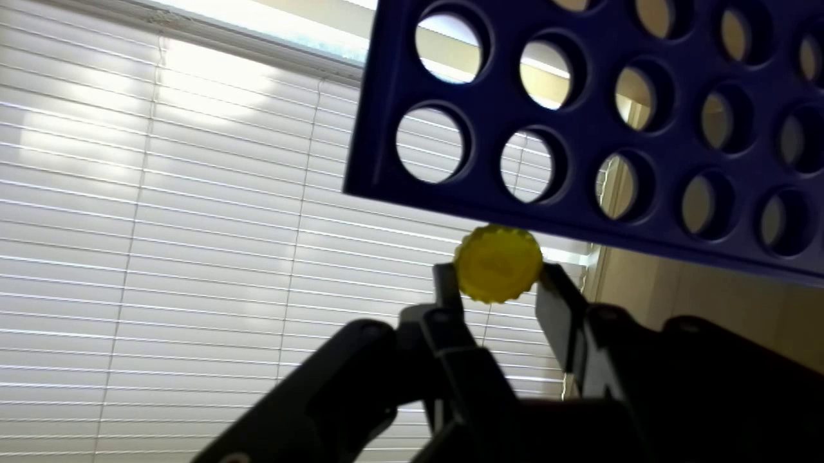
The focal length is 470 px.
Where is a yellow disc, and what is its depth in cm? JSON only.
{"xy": [499, 261], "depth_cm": 16.0}
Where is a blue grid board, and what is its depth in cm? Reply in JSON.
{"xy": [602, 37], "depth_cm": 15.9}
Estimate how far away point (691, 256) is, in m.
0.173
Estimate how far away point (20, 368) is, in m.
0.562
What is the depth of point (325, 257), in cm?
67.8
